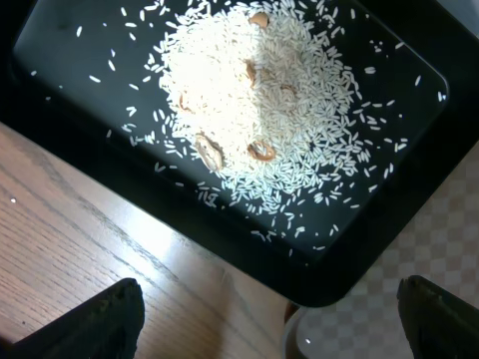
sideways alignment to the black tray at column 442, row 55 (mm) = right: 109
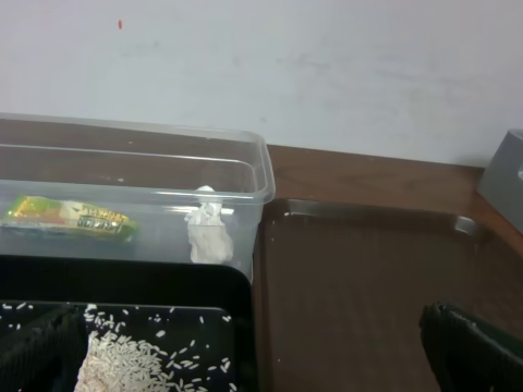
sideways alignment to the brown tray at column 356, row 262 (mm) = right: 109
